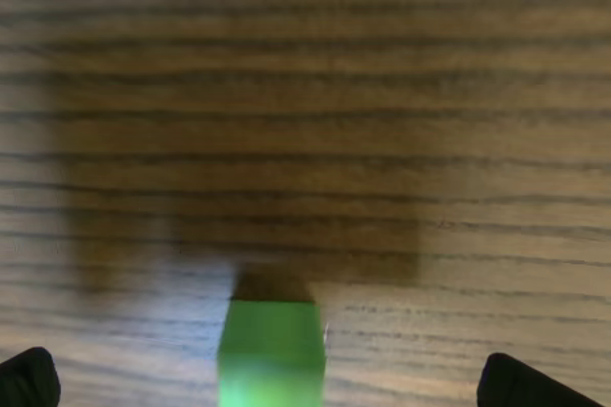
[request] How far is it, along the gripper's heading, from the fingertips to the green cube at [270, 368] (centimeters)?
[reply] 1.3
